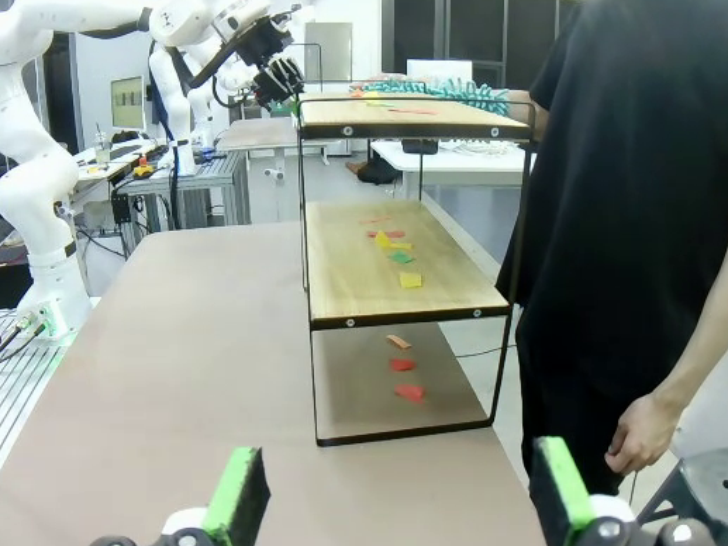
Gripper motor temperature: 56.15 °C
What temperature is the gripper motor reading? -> 56.15 °C
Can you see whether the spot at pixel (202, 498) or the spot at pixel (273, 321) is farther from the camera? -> the spot at pixel (273, 321)
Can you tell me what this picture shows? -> A rack with wooden shelves holding small colorful scraps stands on a table in a lab-like room, with a person in black beside it and white robot arms in the background.
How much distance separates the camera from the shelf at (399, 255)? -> 61.9 centimetres
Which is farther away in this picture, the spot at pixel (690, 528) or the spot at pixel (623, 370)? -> the spot at pixel (623, 370)
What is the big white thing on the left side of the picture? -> It is a white robot arm.
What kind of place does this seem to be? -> It looks like a robotics lab or workshop.
